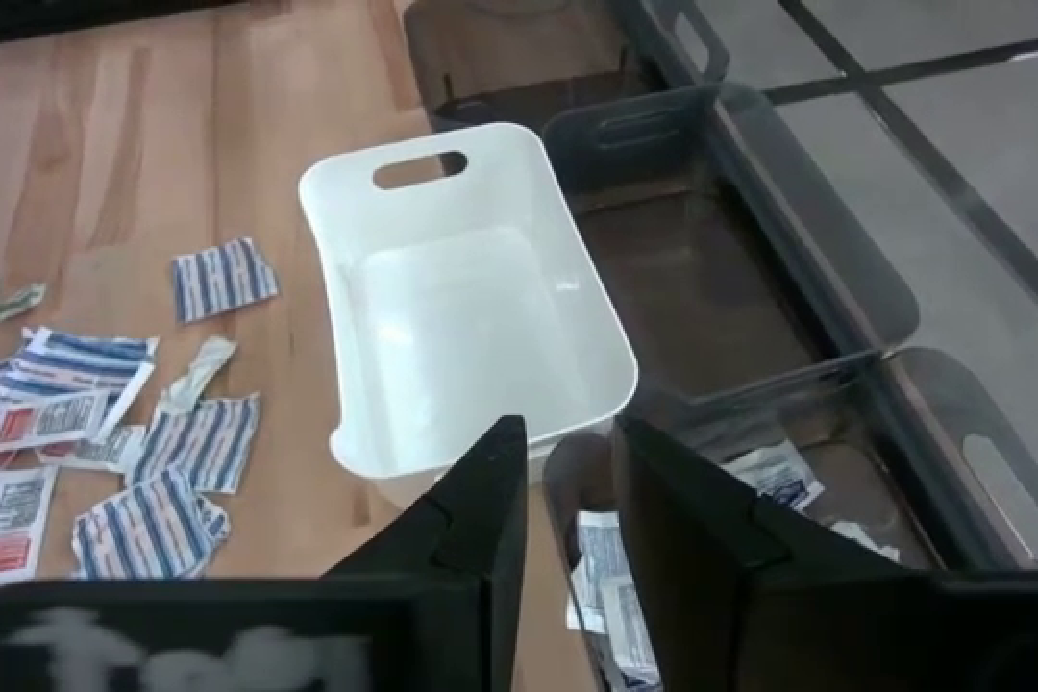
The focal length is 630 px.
[request] Someone behind the camera has a finger on the blue-striped packet at (225,279). Should I tell them to slide it left or right to reach the red-print packet at (2,558)?
[reply] left
[request] With a horizontal ruler's zero at the left edge of the photo, which has the larger reading, the red-print packet at (2,558) or the blue-striped packet at (225,279)?
[reply] the blue-striped packet
